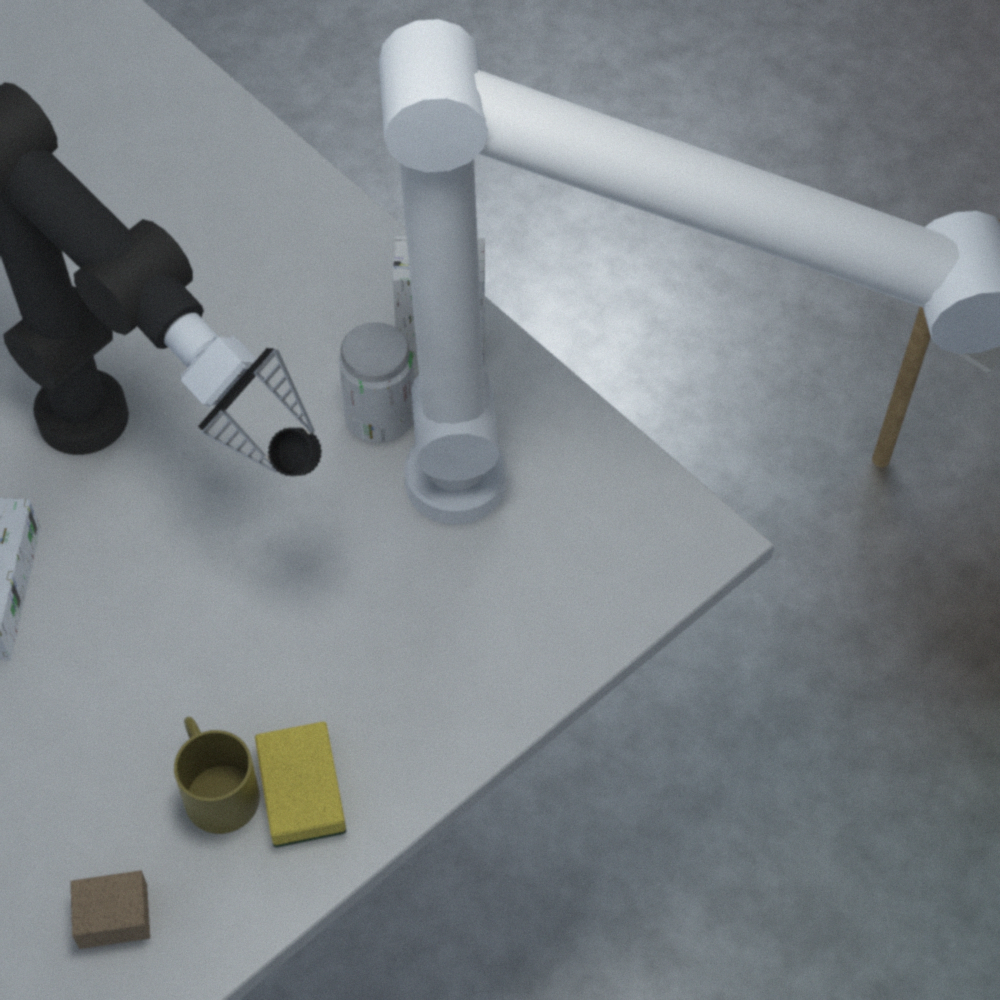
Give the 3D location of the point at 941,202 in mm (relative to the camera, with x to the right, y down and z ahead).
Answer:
(762, -514, 3154)

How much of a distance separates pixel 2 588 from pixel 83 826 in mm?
267

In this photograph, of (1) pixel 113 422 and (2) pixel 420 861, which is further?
(2) pixel 420 861

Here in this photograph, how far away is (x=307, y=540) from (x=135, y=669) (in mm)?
234

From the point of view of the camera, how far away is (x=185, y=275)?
1.780 meters

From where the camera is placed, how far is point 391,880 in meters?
2.464

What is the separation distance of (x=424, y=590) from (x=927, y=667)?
99.4 cm

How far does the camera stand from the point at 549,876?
2469 millimetres

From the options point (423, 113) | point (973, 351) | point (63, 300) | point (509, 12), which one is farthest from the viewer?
point (509, 12)

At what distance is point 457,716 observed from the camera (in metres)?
1.880

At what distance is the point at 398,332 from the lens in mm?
1995

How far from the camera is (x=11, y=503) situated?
76.78 inches

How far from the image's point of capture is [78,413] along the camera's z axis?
2023mm

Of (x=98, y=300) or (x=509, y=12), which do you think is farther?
(x=509, y=12)

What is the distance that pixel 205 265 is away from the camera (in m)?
2.212

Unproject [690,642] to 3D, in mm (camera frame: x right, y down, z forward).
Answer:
(279, 208, 2670)

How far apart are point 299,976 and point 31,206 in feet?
3.728
